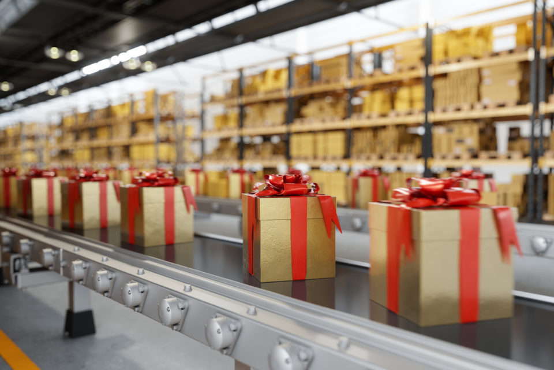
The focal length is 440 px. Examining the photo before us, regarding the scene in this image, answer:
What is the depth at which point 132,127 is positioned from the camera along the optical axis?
37.0ft

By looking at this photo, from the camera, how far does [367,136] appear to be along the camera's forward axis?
6.02 m

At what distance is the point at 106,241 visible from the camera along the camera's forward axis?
67.0 inches

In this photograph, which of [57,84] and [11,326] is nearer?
[11,326]

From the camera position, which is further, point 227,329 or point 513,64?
point 513,64

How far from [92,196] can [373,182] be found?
6.29 feet

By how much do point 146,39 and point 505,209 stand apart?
37.0 ft

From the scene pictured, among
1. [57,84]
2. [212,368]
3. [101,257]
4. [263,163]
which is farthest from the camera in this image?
[57,84]

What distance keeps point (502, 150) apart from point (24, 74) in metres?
14.7

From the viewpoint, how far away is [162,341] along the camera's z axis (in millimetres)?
2871

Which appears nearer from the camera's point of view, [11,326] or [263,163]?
[11,326]

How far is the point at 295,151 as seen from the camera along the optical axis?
684cm

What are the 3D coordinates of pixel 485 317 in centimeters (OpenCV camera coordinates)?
(38, 24, 80)

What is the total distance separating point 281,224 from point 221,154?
742 centimetres

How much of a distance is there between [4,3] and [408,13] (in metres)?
9.67

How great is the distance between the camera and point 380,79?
5.76m

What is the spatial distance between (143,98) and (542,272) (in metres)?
11.0

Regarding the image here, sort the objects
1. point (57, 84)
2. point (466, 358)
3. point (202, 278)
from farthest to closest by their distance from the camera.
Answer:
point (57, 84), point (202, 278), point (466, 358)

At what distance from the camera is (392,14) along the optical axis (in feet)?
39.9

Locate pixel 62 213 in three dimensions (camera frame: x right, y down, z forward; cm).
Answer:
(-106, 14, 220)

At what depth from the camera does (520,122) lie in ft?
28.7

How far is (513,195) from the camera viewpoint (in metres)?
4.51

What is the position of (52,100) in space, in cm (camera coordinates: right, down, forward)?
(-1099, -414, 2181)
